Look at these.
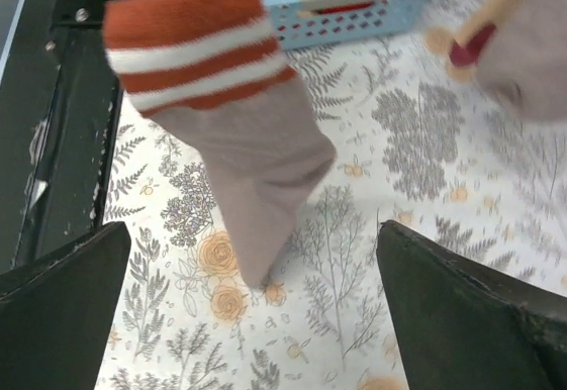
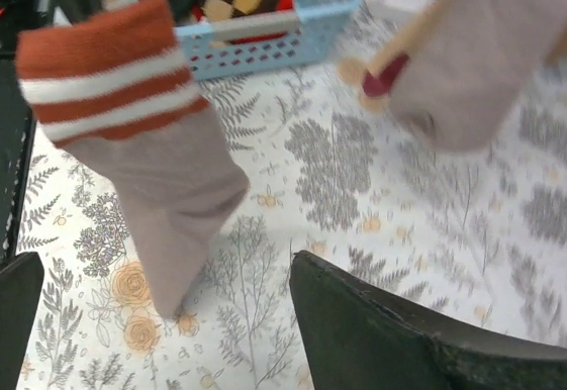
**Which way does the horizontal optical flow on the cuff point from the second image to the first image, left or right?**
right

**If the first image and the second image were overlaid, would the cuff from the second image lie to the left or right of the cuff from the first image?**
left

